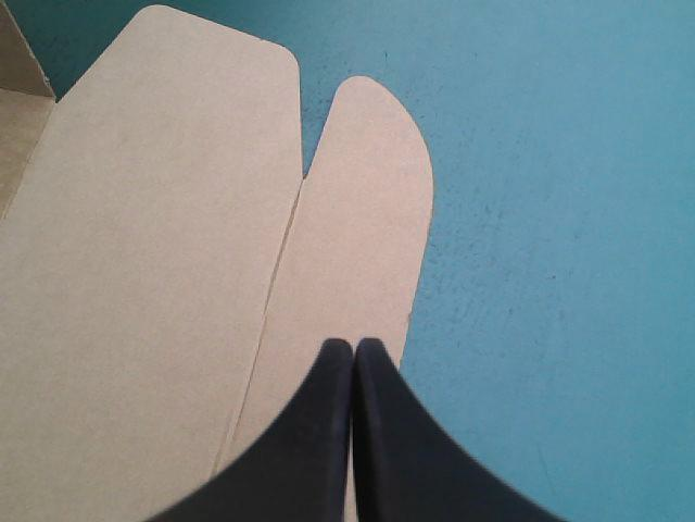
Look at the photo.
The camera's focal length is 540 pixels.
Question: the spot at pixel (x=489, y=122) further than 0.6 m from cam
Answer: no

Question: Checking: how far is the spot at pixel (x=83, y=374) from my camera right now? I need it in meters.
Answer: about 0.343 m

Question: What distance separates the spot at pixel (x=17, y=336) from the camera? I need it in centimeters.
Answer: about 34.5 cm

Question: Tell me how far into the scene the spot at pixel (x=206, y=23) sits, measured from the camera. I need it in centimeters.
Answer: about 43.0 cm

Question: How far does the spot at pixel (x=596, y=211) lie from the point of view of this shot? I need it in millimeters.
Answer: about 419 mm

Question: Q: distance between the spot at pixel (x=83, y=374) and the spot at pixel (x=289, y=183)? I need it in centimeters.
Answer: about 18.7 cm

